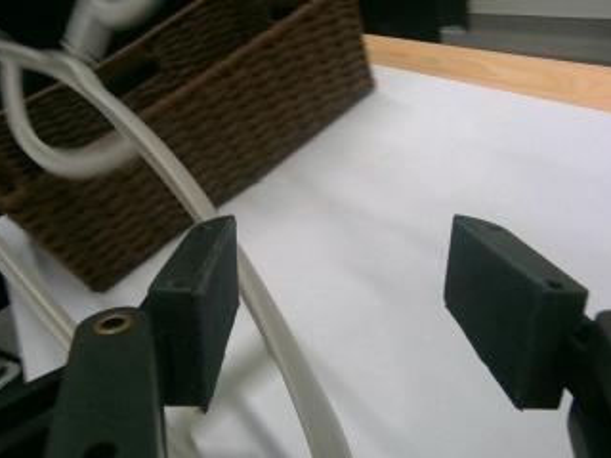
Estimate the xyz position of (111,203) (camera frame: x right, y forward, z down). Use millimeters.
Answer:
(-166, 355, -22)

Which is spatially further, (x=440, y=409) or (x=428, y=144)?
(x=428, y=144)

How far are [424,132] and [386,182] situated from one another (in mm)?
74

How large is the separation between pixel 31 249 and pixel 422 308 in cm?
43.7

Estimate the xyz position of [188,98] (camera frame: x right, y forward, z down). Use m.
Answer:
(-0.101, 0.355, -0.112)

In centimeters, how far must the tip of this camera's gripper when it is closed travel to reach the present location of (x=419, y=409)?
16.5

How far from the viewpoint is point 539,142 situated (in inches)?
13.57

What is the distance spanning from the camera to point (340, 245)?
1.106 feet

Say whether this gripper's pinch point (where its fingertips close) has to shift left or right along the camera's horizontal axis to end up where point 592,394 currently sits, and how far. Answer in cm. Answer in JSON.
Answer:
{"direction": "right", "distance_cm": 3.7}

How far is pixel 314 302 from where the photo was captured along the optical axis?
12.11 inches

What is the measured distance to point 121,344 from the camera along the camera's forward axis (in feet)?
0.207

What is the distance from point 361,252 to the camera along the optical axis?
325 mm

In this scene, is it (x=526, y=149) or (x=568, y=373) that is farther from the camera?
(x=526, y=149)

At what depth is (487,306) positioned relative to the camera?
8.7 centimetres

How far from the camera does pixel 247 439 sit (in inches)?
9.99

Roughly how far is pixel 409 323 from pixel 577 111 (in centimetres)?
24.7

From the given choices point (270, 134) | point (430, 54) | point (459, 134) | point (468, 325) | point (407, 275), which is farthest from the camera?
point (430, 54)

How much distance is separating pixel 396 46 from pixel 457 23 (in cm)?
137.0

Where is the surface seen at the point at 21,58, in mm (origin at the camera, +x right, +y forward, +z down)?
(-167, 243, -101)

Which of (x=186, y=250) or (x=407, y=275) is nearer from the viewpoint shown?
(x=186, y=250)

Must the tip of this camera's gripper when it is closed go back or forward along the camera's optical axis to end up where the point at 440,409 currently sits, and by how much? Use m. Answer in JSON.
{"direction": "forward", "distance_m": 0.119}

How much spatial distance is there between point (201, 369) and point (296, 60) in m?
0.376

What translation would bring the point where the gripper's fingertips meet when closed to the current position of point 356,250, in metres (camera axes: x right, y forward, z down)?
(0.031, 0.215, 0.011)

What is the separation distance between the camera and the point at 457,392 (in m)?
0.234

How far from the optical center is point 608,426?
0.063 metres

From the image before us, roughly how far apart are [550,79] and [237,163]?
1.092 feet

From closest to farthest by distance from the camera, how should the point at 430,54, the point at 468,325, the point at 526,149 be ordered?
the point at 468,325
the point at 526,149
the point at 430,54
